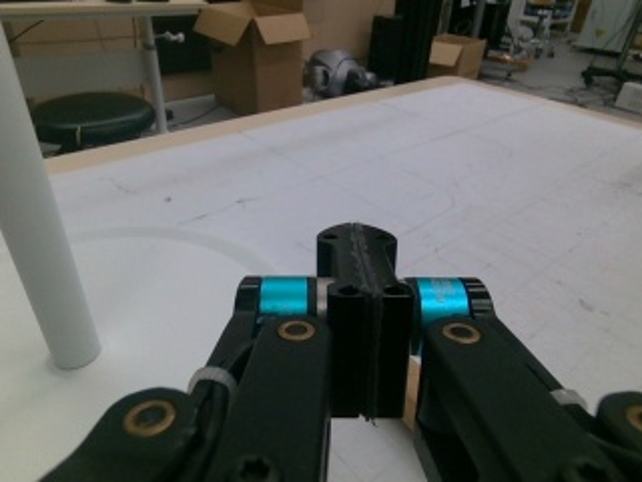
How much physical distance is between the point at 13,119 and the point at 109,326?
0.104 meters

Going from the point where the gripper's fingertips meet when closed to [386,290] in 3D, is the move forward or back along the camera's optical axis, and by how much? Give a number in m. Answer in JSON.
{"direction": "back", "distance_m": 0.037}

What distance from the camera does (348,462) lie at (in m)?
0.163

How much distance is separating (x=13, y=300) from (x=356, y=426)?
174mm

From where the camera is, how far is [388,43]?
3044mm

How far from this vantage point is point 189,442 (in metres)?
0.051

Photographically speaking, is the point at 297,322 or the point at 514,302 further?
the point at 514,302

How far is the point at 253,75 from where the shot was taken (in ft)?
6.893

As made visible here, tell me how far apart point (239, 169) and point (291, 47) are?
6.500 ft

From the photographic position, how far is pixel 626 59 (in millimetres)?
3864

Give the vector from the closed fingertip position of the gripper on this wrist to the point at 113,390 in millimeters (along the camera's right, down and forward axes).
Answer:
(-90, 52, 57)

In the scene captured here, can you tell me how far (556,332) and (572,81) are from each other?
3874 millimetres

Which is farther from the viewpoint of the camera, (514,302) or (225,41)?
(225,41)

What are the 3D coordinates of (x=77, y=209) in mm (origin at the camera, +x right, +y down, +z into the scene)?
(-172, -22, 302)

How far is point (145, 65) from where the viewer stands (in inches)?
70.68

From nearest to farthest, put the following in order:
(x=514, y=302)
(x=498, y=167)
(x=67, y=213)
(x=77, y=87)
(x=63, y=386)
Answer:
1. (x=63, y=386)
2. (x=514, y=302)
3. (x=67, y=213)
4. (x=498, y=167)
5. (x=77, y=87)

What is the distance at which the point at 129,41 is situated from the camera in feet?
5.986

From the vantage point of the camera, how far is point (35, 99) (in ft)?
5.436

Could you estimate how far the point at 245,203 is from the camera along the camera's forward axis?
0.323 meters

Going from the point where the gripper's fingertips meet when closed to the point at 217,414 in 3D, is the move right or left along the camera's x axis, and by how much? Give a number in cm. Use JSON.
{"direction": "left", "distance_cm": 2.1}

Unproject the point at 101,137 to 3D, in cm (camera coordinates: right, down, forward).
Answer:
(-52.6, -24.7, 102.6)

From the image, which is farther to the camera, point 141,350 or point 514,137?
point 514,137

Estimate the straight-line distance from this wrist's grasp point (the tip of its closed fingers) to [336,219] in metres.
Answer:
0.199

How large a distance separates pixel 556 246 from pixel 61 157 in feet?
1.312

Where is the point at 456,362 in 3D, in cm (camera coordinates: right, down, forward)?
(1.9, 1.7, 6.3)

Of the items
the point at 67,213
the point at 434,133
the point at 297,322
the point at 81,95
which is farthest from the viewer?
the point at 81,95

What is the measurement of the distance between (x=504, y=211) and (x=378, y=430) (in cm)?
22.1
